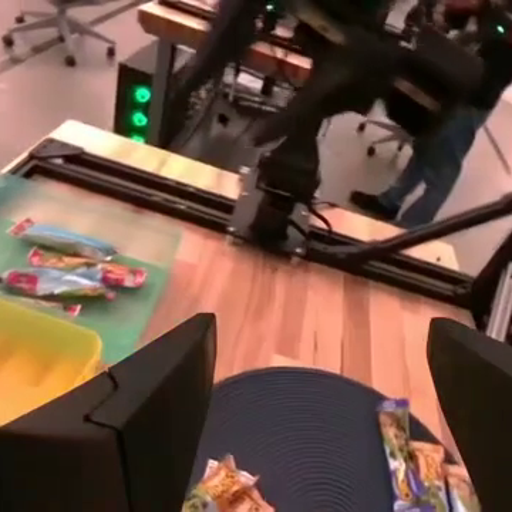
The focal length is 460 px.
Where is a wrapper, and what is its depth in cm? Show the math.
Position in the image: (46, 235)
Endpoints: (14, 226), (112, 255)
Size in the image = sqrt((112 - 14)^2 + (255 - 226)^2) = 102 px
Actual size: about 13.6 cm
Depth = focal length * actual size / size in the image = 460 * 13.6 / 102 = 61.3 cm
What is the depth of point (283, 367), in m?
0.580
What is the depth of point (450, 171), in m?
2.517
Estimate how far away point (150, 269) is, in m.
0.627
